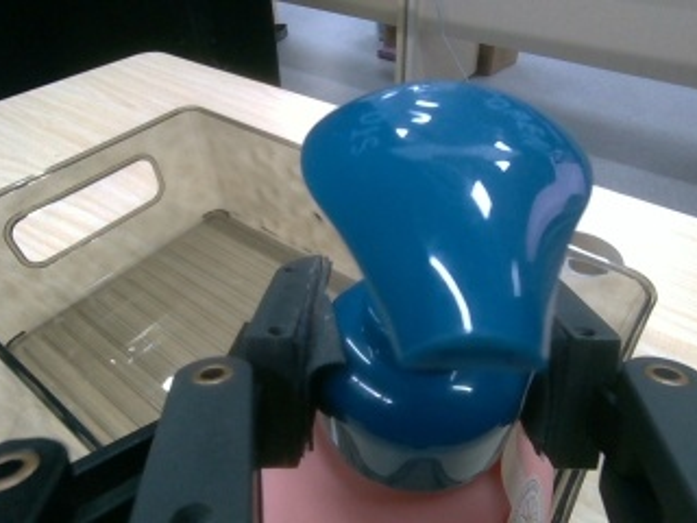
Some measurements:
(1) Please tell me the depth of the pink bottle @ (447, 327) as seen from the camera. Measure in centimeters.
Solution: Somewhere near 5.8 centimeters.
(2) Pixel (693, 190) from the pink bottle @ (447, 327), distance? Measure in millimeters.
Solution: About 1851 millimeters apart.
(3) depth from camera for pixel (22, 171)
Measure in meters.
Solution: 0.388 meters from the camera.
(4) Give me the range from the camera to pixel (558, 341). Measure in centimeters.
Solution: About 7.3 centimeters from the camera.
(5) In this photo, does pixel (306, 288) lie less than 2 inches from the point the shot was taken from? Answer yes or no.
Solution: No
